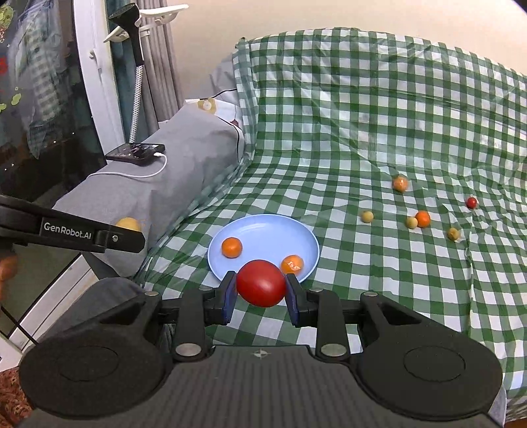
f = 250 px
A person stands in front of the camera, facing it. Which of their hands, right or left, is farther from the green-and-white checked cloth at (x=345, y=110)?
right
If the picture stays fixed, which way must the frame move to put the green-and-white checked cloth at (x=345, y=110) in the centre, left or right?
right
